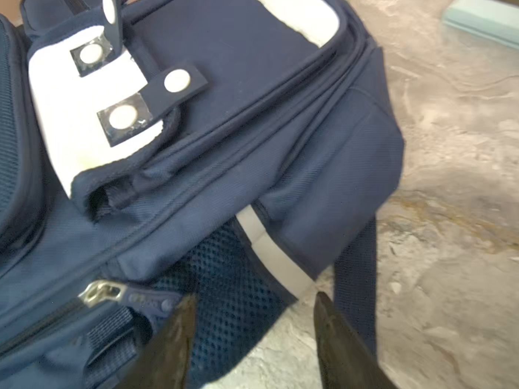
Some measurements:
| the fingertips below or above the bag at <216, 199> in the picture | Below |
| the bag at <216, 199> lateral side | Left |
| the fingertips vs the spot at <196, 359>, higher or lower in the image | Higher |
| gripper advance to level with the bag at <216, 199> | 0.038 meters |
